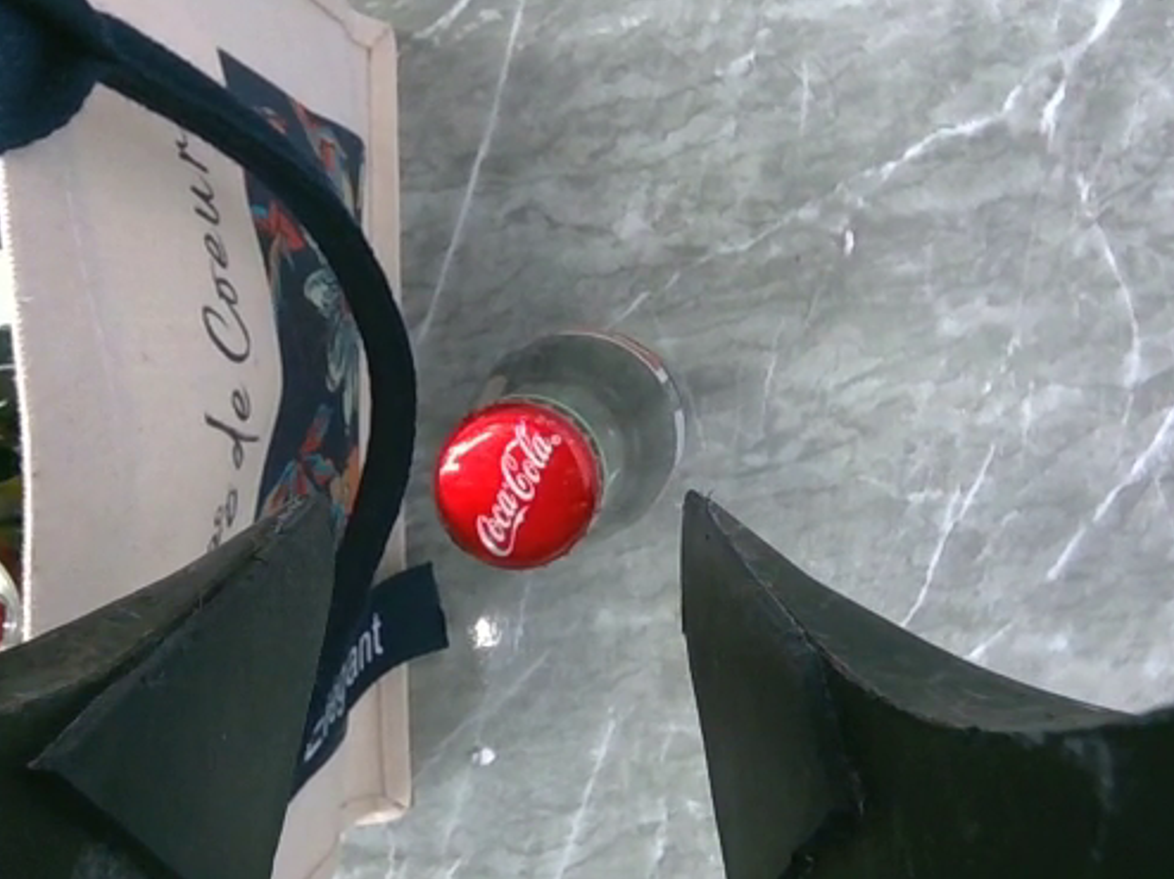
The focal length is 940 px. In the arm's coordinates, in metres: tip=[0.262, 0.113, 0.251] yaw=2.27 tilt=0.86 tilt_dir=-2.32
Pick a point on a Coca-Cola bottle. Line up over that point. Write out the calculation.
Coca-Cola bottle: at (566, 450)
Going straight down, the gripper lands at: (500, 518)
Error right in the picture ≈ 0.010 m
Error up in the picture ≈ 0.011 m
Picture right, in the arm's axes = (cos(yaw), sin(yaw)) = (cos(2.27), sin(2.27)) = (-0.644, 0.765)
Picture up, in the arm's axes = (-sin(yaw), cos(yaw)) = (-0.765, -0.644)
Move = error right × picture right + error up × picture up = 0.010 × (-0.644, 0.765) + 0.011 × (-0.765, -0.644) = (-0.015, 0.001) m
Goal = tip + move = (0.262, 0.113) + (-0.015, 0.001) = (0.247, 0.114) m
Length of the move = √((-0.015)² + 0.001²) = 0.015 m
Lined up before moving (within 0.02 m)? 0.015 < 0.02, so yes
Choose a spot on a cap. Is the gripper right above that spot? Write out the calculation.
Cap: at (519, 469)
Going straight down, the gripper lands at: (500, 518)
Error right in the picture ≈ 0.003 m
Error up in the picture ≈ 0.008 m
Picture right, in the arm's axes = (cos(yaw), sin(yaw)) = (cos(2.27), sin(2.27)) = (-0.644, 0.765)
Picture up, in the arm's axes = (-sin(yaw), cos(yaw)) = (-0.765, -0.644)
Move = error right × picture right + error up × picture up = 0.003 × (-0.644, 0.765) + 0.008 × (-0.765, -0.644) = (-0.008, -0.003) m
Goal = tip + move = (0.262, 0.113) + (-0.008, -0.003) = (0.254, 0.110) m
Length of the move = √((-0.008)² + (-0.003)²) = 0.009 m
Lined up (within 0.02 m)? 0.009 < 0.02, so yes
